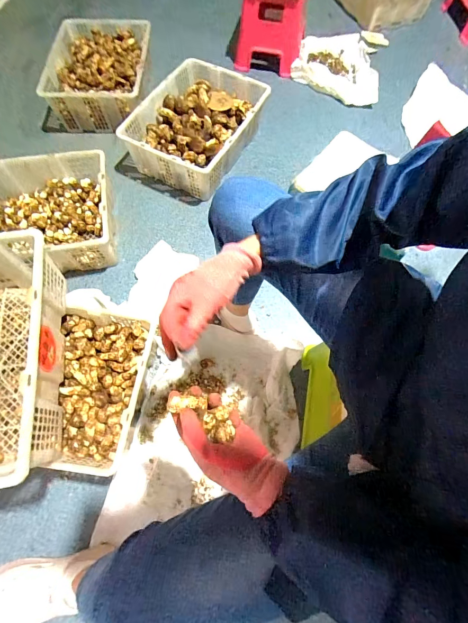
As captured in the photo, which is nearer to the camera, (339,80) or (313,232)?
(313,232)

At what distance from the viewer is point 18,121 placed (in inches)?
43.81

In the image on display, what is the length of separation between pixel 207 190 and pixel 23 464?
0.869 m

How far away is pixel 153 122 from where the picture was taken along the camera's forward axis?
3.439 feet

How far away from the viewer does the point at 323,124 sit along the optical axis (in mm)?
1173

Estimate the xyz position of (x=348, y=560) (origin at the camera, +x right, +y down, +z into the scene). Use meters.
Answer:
(0.107, 0.232, 0.280)

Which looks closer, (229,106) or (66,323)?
(66,323)

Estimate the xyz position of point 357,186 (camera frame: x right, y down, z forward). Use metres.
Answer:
(0.149, -0.151, 0.365)

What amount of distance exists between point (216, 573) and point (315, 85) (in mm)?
1562

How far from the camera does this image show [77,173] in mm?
954

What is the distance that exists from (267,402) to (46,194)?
3.074 feet

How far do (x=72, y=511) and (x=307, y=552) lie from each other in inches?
25.57

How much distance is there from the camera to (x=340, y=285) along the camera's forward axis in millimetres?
439

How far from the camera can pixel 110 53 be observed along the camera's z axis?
1129 mm

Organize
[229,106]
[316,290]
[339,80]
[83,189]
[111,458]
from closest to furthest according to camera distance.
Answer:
1. [316,290]
2. [111,458]
3. [83,189]
4. [229,106]
5. [339,80]

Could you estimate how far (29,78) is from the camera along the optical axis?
1133mm

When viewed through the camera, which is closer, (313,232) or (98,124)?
(313,232)

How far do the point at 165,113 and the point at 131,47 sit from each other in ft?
1.170

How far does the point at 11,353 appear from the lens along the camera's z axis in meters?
0.681

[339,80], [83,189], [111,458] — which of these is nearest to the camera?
[111,458]

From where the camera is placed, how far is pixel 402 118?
4.149 ft

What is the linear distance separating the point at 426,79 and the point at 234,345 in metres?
1.348

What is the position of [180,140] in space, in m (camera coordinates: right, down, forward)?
(-0.177, -0.564, 0.994)
